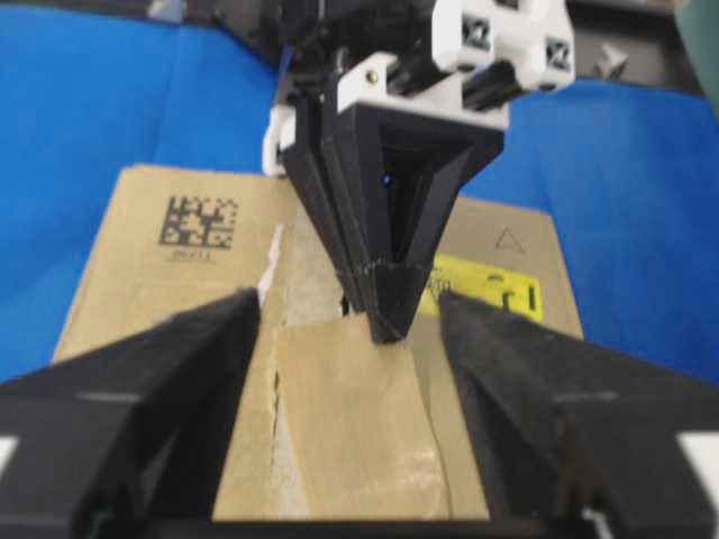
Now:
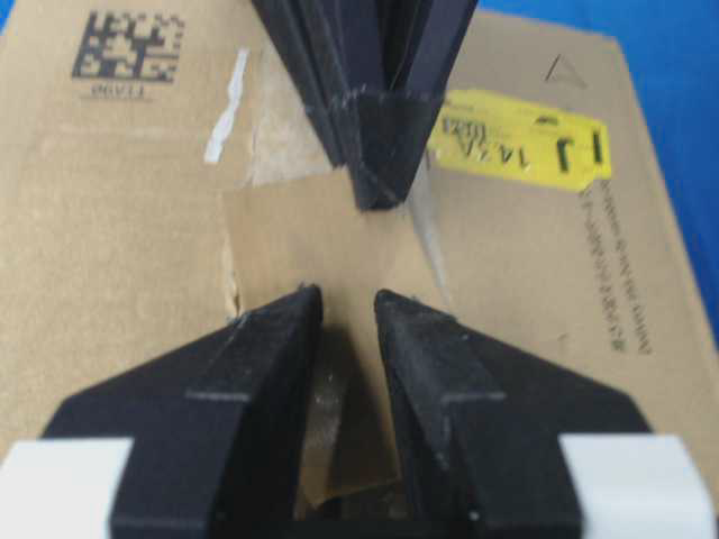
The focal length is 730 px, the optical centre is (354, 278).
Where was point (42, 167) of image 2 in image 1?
[141, 310]
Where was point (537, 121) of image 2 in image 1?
[488, 278]
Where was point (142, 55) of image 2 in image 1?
[208, 228]
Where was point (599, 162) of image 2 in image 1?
[533, 309]
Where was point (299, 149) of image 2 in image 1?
[318, 298]
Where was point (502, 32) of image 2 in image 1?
[465, 211]
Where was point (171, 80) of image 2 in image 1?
[228, 247]
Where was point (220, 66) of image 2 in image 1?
[263, 237]
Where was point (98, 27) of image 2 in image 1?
[176, 207]
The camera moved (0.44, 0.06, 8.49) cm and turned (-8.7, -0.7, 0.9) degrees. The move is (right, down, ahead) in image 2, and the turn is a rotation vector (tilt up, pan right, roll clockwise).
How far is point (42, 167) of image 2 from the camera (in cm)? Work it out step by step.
In image 1: (141, 310)
Lens distortion: small
Without the rotation = (141, 310) rotated by (8.7, 0.7, -0.9) degrees = (149, 202)
Parallax in x = 149 − 42 = 107 px
Pixels from centre = 149 − 354 = -205 px
Depth = (focal length × move right − pixels from centre × move ahead) / parallax = (730 × 0.44 − (-205) × 8.49) / 107 = (321.2 − (-1740.45)) / 107 = 2061.65 / 107 = 19.3 cm
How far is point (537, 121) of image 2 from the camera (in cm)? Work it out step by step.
In image 1: (488, 278)
Lens distortion: small
Without the rotation = (488, 278) rotated by (8.7, 0.7, -0.9) degrees = (498, 164)
Parallax in y = 164 − 121 = 43 px
Pixels from centre = 164 − 278 = -114 px
Depth = (focal length × move down − pixels from centre × move ahead) / parallax = (730 × 0.06 − (-114) × 8.49) / 43 = (43.8 − (-967.86)) / 43 = 1011.66 / 43 = 23.5 cm
